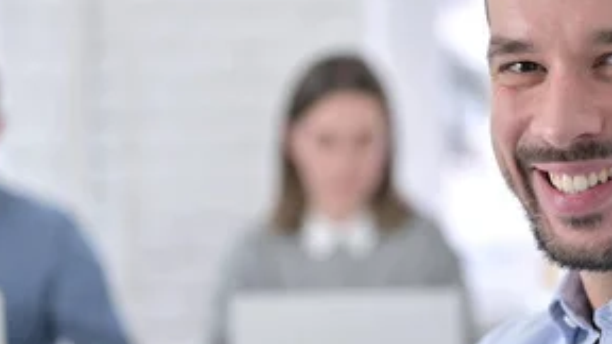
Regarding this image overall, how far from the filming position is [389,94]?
13.3ft

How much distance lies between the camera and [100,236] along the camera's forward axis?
13.6 feet

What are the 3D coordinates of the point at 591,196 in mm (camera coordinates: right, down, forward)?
(215, 18, 1299)

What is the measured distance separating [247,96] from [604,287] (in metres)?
2.81

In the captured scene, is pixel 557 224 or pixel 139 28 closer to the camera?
pixel 557 224

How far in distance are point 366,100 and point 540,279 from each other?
857 mm

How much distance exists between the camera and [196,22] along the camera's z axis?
13.6 feet

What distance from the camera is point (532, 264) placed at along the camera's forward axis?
420 cm

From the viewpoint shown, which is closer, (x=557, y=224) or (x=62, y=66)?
(x=557, y=224)

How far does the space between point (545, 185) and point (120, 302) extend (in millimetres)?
2887

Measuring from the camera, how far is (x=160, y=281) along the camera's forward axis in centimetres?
415

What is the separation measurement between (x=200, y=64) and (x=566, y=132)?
2905mm

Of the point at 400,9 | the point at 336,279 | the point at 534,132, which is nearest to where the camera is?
the point at 534,132

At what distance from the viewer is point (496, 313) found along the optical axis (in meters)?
4.00

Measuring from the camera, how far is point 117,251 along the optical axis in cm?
413

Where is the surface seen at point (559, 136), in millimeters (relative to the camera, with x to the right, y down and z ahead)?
(188, -26, 1283)

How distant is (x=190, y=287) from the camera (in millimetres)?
4150

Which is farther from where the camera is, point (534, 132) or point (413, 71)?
point (413, 71)

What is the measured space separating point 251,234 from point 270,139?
535mm

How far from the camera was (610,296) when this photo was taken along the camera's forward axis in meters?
1.37

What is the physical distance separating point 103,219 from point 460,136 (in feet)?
2.92

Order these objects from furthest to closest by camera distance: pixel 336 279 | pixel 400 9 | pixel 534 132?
pixel 400 9 > pixel 336 279 > pixel 534 132

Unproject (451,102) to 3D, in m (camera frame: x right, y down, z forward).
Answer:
(0.36, -0.17, 4.26)
